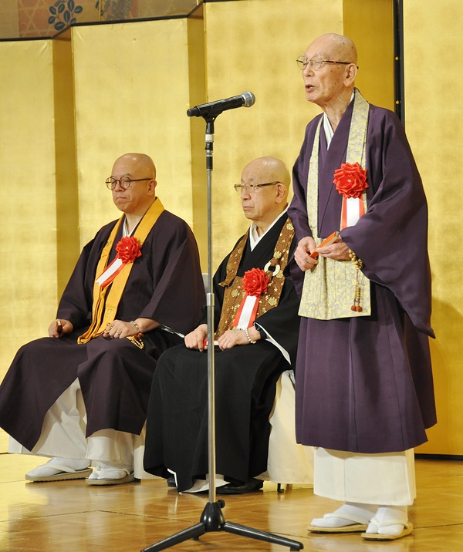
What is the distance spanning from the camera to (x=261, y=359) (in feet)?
28.1

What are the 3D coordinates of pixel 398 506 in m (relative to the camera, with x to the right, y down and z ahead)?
(0.60, 0.83, 6.74)

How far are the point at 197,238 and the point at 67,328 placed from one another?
213cm

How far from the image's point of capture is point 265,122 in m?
11.1

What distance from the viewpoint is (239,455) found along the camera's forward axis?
332 inches

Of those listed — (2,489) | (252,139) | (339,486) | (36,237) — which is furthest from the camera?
(36,237)

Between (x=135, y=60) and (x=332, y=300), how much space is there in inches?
226

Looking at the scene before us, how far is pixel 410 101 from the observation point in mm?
10156

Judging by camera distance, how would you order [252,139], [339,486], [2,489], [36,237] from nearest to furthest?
[339,486]
[2,489]
[252,139]
[36,237]

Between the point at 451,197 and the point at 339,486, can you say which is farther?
the point at 451,197

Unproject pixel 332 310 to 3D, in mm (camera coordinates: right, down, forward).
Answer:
(374, 127, 6926)

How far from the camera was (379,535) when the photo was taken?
21.3 feet

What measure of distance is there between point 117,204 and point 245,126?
102cm

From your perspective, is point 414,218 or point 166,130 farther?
point 166,130

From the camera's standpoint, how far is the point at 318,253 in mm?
7055

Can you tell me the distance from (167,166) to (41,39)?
151cm

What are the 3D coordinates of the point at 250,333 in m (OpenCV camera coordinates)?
(0.09, 0.27, 8.73)

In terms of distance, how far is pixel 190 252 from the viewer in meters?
10.2

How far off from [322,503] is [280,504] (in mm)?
182

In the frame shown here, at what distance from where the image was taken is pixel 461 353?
9.99 m

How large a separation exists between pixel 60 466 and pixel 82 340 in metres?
0.77

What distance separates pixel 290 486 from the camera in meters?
9.02

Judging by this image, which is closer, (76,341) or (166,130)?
(76,341)
